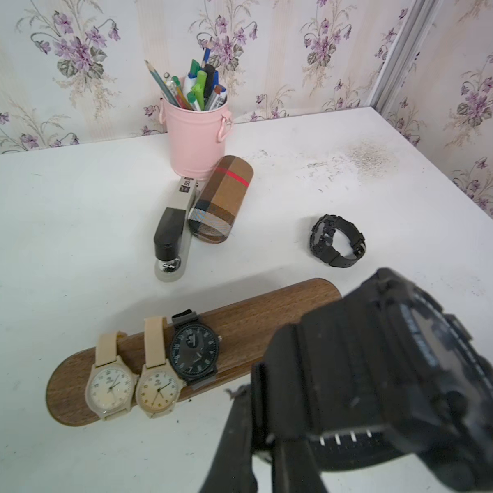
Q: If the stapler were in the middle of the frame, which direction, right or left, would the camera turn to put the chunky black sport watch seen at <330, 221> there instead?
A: right
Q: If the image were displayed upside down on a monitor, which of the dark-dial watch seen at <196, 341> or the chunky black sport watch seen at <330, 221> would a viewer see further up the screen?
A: the dark-dial watch
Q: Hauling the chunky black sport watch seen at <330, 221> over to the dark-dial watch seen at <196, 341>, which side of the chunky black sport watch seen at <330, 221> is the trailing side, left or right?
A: right
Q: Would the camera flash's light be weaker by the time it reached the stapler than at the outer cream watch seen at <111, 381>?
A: yes
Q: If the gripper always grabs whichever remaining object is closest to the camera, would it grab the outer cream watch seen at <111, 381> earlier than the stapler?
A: yes
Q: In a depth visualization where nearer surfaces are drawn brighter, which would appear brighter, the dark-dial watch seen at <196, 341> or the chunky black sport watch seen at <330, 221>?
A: the dark-dial watch
